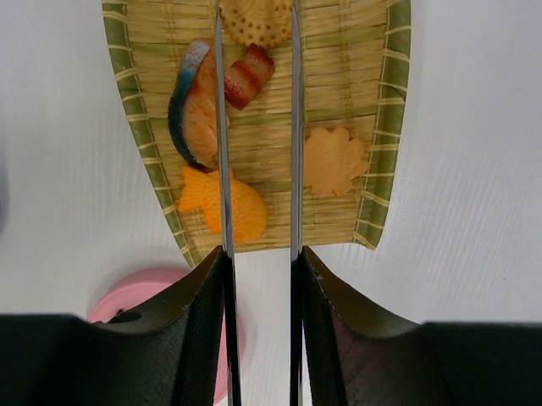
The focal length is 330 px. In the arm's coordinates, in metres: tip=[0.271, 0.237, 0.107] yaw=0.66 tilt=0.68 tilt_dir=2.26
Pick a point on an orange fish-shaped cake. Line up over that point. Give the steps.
Orange fish-shaped cake: pixel (200, 194)
Where the gripper would land: (266, 222)
Gap right in the image ≈ -0.041 m
Gap up in the image ≈ 0.016 m
Image right, in the arm's axes = (cos(yaw), sin(yaw)) = (cos(0.66), sin(0.66)) = (0.790, 0.613)
Image up, in the arm's axes = (-sin(yaw), cos(yaw)) = (-0.613, 0.790)
Move = gap right × image right + gap up × image up = -0.041 × (0.790, 0.613) + 0.016 × (-0.613, 0.790) = (-0.042, -0.012) m
Goal = tip + move = (0.271, 0.237) + (-0.042, -0.012) = (0.229, 0.225) m
Distance to move = √((-0.042)² + (-0.012)²) = 0.044 m
Lined up to begin with (within 0.02 m)? 0.044 ≥ 0.02, so no
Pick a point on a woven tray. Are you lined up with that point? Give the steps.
Woven tray: pixel (356, 40)
Where the gripper would land: (266, 222)
Gap right in the image ≈ 0.053 m
Gap up in the image ≈ 0.109 m
Image right, in the arm's axes = (cos(yaw), sin(yaw)) = (cos(0.66), sin(0.66)) = (0.790, 0.613)
Image up, in the arm's axes = (-sin(yaw), cos(yaw)) = (-0.613, 0.790)
Move = gap right × image right + gap up × image up = 0.053 × (0.790, 0.613) + 0.109 × (-0.613, 0.790) = (-0.025, 0.119) m
Goal = tip + move = (0.271, 0.237) + (-0.025, 0.119) = (0.246, 0.356) m
Distance to move = √((-0.025)² + 0.119²) = 0.122 m
Lined up (within 0.02 m)? 0.122 ≥ 0.02, so no
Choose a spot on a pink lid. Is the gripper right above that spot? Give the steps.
Pink lid: pixel (141, 285)
Where the gripper would land: (266, 222)
Gap right in the image ≈ -0.090 m
Gap up in the image ≈ -0.054 m
Image right, in the arm's axes = (cos(yaw), sin(yaw)) = (cos(0.66), sin(0.66)) = (0.790, 0.613)
Image up, in the arm's axes = (-sin(yaw), cos(yaw)) = (-0.613, 0.790)
Move = gap right × image right + gap up × image up = -0.090 × (0.790, 0.613) + (-0.054) × (-0.613, 0.790) = (-0.038, -0.098) m
Goal = tip + move = (0.271, 0.237) + (-0.038, -0.098) = (0.233, 0.139) m
Distance to move = √((-0.038)² + (-0.098)²) = 0.105 m
Lined up (within 0.02 m)? 0.105 ≥ 0.02, so no
